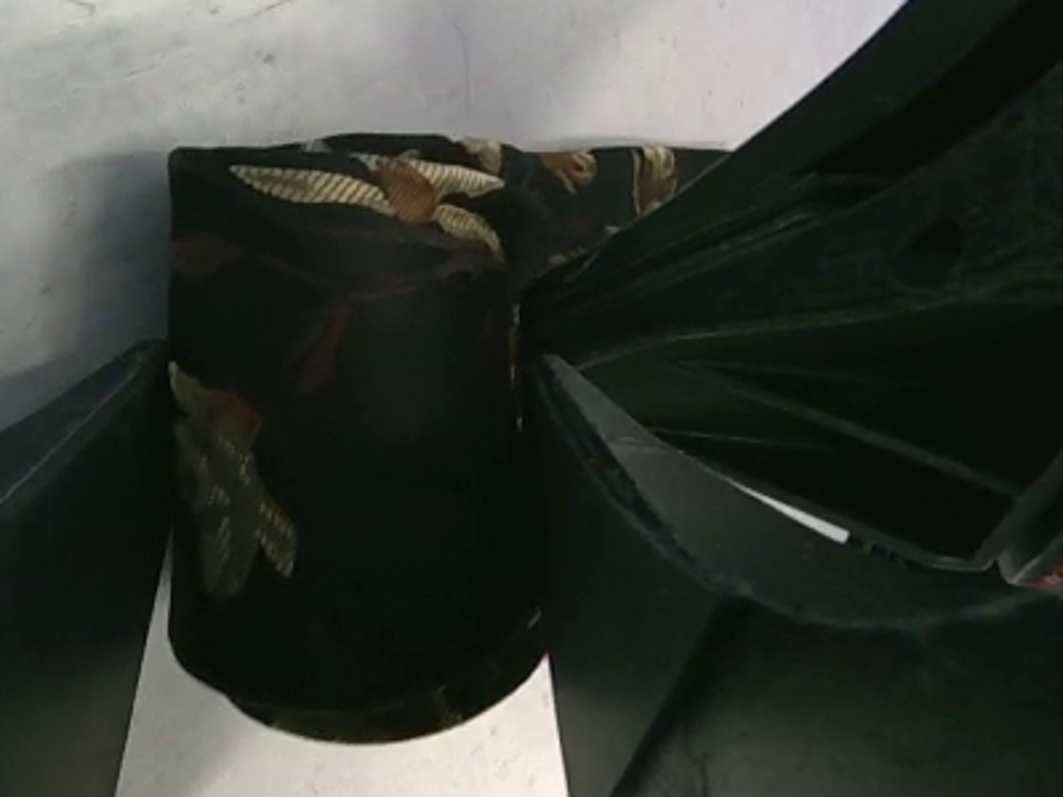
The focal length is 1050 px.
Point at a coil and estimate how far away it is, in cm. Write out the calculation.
Position in the image: (347, 454)
Edges: (444, 137), (444, 726)
Apparent span = 726 - 137 = 589 px
Actual span ≈ 7.2 cm
Depth = focal length * actual span / apparent span = 1050 * 7.2 / 589 = 12.8 cm
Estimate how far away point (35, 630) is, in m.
0.093
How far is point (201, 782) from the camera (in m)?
0.166
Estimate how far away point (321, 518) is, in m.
0.119
